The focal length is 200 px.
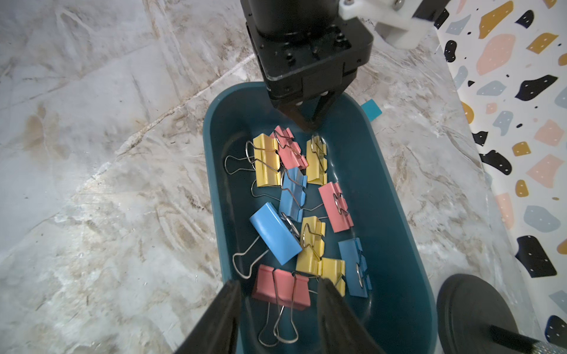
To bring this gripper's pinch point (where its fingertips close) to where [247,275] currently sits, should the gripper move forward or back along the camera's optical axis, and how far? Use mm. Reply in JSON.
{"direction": "forward", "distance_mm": 94}

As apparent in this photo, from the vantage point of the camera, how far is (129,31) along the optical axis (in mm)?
234

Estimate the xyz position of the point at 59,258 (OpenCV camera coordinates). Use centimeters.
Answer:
(-17.5, 6.2, 15.8)

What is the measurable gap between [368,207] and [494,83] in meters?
0.392

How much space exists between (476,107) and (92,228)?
2.025 feet

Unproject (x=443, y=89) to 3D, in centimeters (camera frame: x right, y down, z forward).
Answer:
(31.9, -15.6, 38.6)

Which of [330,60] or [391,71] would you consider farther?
[391,71]

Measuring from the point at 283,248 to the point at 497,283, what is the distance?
0.329m

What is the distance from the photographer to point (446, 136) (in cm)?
34.6

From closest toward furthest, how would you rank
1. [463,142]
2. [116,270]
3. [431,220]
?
[116,270], [431,220], [463,142]

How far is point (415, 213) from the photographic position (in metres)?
0.275

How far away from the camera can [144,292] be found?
167mm

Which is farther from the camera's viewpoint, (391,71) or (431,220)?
(391,71)

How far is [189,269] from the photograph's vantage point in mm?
181

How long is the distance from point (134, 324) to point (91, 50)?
0.848ft

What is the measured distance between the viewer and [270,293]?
17.9 centimetres

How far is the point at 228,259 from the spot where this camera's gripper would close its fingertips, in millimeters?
51

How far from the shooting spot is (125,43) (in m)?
0.228

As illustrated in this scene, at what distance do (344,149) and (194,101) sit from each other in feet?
0.602

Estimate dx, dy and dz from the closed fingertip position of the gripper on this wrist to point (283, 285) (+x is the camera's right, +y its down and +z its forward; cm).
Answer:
(0.4, 4.5, 9.1)

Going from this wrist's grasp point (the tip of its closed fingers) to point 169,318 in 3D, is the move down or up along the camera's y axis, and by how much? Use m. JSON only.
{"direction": "down", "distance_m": 0.061}

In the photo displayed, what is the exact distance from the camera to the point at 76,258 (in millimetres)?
161

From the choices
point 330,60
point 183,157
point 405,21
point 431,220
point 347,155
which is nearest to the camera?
point 330,60

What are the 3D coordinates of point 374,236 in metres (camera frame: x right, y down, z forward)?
(0.101, 0.060, 0.210)

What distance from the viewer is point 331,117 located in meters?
0.233

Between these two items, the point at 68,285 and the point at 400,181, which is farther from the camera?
the point at 400,181

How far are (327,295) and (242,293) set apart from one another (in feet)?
0.415
